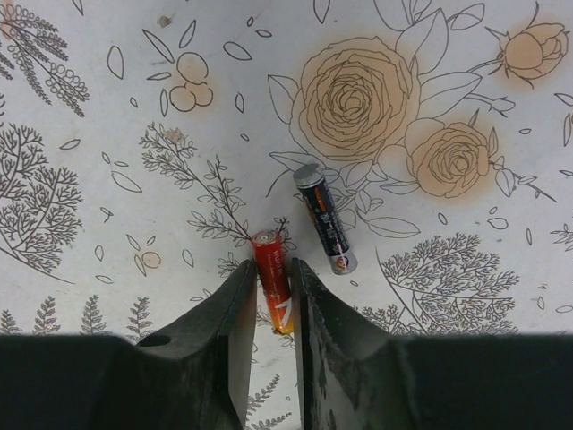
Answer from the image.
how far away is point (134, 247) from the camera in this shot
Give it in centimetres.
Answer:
The depth is 14.3 centimetres.
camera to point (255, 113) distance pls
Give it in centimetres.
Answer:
Point (255, 113) sits about 12.4 centimetres away.
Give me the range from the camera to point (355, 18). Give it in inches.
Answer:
Estimated at 4.5 inches.
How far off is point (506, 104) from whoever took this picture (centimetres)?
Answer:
It's roughly 12.7 centimetres from the lens.
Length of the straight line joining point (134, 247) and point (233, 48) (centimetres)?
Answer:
Close to 7.9 centimetres.
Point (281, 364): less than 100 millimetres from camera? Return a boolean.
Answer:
False
